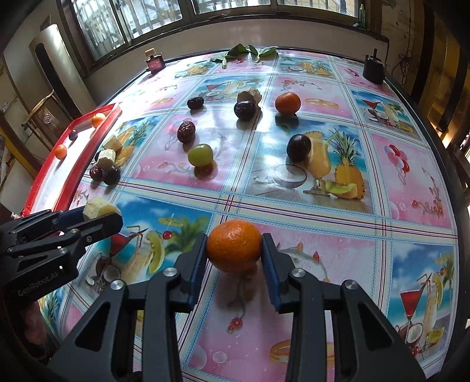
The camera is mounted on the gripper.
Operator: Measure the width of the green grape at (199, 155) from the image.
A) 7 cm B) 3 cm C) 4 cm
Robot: B)
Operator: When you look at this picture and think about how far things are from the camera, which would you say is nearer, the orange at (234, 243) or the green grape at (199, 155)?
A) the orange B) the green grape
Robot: A)
